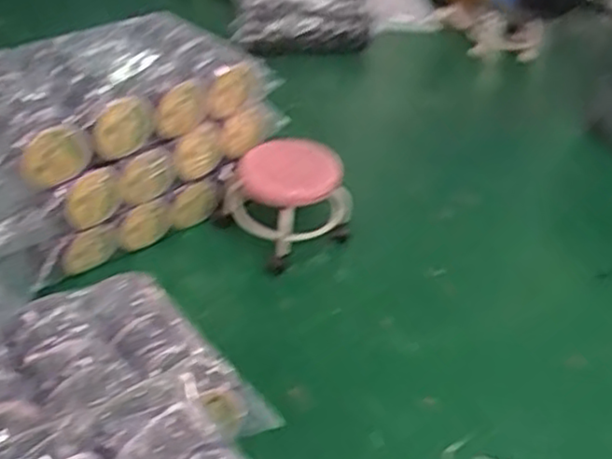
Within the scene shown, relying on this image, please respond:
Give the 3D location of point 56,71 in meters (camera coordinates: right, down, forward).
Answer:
(-0.579, -0.367, 1.619)

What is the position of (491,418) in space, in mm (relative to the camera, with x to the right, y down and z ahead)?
(413, 422, 1618)

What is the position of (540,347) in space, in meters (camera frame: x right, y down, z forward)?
(0.576, 0.290, 1.787)

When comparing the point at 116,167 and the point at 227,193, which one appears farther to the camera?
the point at 227,193

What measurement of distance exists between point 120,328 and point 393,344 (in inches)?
28.04

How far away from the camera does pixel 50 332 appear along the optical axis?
1.274 meters

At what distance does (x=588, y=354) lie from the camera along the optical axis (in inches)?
69.97

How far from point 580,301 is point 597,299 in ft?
0.159

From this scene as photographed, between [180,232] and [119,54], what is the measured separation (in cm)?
49.3

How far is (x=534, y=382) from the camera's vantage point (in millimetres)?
1705

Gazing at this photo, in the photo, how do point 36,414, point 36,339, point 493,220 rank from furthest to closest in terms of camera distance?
point 493,220 → point 36,339 → point 36,414

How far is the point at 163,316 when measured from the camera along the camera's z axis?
1331 mm

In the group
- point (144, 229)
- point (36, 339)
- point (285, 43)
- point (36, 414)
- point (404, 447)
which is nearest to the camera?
point (36, 414)

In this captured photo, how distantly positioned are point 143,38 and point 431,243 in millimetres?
967

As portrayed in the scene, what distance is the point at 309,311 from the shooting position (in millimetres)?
1820

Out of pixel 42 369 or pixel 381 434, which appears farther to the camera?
pixel 381 434

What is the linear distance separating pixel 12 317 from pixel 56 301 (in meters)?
0.090

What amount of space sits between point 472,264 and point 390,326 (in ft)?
1.132

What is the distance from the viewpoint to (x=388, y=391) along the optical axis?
1660 millimetres

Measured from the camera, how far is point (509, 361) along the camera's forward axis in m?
1.746

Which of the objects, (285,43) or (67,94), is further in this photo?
(285,43)

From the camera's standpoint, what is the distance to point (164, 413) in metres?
0.983

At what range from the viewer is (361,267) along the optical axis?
195.0 cm
